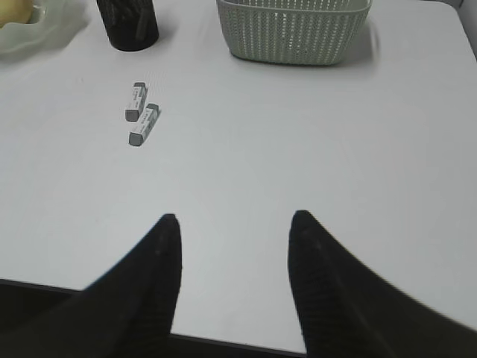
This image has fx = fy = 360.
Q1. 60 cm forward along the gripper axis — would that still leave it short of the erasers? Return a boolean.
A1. false

